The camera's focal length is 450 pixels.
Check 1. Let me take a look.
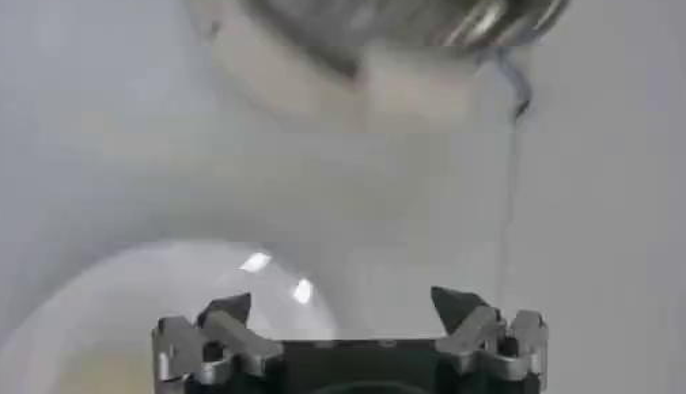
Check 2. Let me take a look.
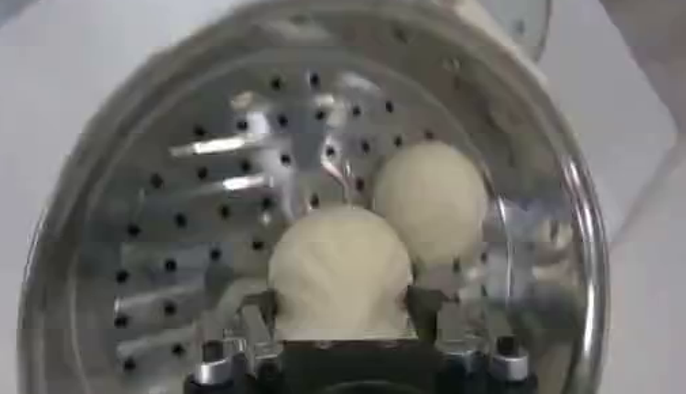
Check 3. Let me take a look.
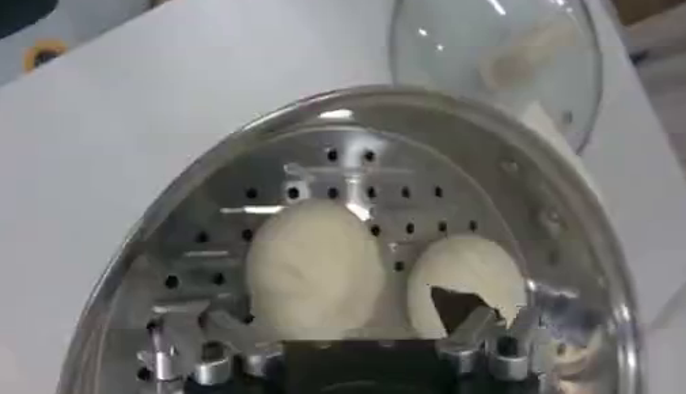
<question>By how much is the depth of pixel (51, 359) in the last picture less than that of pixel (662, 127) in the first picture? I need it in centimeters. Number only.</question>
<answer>37.1</answer>
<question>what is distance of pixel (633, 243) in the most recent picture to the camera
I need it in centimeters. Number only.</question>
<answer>57.7</answer>
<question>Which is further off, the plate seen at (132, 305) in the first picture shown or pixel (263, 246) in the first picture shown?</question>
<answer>pixel (263, 246) in the first picture shown</answer>
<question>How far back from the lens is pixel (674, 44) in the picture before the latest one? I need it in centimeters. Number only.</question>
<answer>85.8</answer>
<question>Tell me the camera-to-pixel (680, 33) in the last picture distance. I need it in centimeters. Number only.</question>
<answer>101.1</answer>
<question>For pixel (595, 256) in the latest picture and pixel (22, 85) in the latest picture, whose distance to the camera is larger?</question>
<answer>pixel (22, 85) in the latest picture</answer>
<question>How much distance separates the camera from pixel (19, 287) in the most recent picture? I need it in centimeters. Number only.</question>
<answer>33.3</answer>
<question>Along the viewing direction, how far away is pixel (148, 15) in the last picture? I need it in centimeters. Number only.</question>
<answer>38.1</answer>
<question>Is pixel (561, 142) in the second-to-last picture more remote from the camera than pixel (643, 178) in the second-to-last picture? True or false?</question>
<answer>False</answer>
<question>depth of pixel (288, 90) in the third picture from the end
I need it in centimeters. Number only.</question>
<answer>39.4</answer>
